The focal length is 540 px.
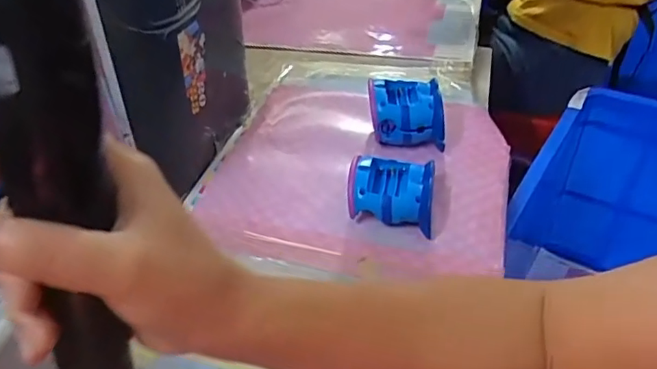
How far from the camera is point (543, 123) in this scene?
1272mm

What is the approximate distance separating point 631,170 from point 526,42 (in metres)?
0.387

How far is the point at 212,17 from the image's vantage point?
722 millimetres

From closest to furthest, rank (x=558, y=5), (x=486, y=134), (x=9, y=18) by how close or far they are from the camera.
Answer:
(x=9, y=18), (x=486, y=134), (x=558, y=5)

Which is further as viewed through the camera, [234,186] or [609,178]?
[609,178]

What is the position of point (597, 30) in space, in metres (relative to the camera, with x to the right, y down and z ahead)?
(0.574, -0.329, 1.172)

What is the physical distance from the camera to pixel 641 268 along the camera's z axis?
0.302 m

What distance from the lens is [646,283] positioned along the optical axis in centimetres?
29.0

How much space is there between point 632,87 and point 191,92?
4.145 feet

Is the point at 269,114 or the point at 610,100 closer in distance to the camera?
the point at 269,114

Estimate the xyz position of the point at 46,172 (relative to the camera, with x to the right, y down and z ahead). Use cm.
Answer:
(-10.1, -0.4, 19.0)

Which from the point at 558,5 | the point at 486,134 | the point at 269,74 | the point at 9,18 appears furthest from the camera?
the point at 558,5

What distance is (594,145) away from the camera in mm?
893

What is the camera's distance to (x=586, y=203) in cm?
97.3

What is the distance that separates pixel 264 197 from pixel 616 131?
60.0 centimetres

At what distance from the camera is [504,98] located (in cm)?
121.9

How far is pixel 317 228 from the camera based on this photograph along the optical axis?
1.753 feet

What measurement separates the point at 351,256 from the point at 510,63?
0.818 metres

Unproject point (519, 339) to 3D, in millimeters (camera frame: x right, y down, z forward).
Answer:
(112, 91, 318)

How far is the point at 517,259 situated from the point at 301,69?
0.571 m

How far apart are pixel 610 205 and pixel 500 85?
363 millimetres

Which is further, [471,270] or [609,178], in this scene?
[609,178]

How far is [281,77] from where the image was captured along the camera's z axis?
82.1cm
